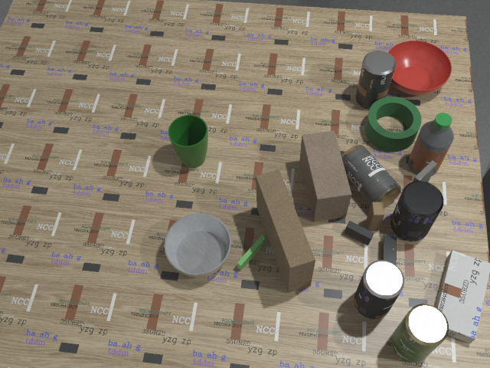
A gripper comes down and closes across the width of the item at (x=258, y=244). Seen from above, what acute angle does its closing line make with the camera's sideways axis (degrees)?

44°

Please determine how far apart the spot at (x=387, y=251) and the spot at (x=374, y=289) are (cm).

15.2 cm

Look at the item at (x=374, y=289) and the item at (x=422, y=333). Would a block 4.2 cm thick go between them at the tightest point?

Nope

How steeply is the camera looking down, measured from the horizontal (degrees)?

60°

